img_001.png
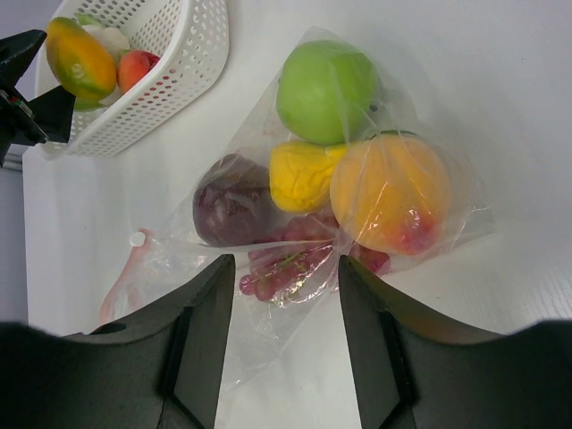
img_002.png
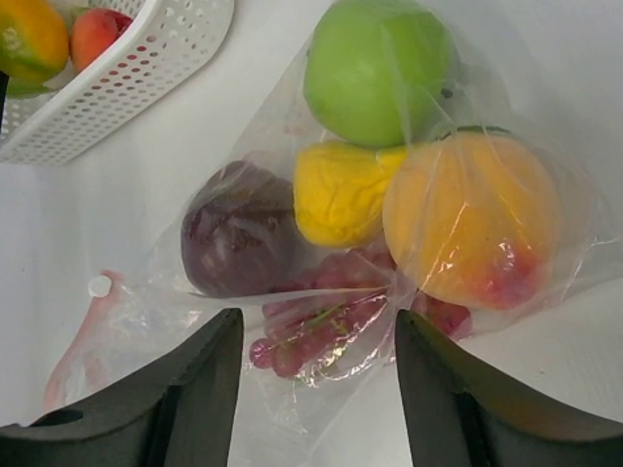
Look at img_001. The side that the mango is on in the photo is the left.
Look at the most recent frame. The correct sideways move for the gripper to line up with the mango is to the left.
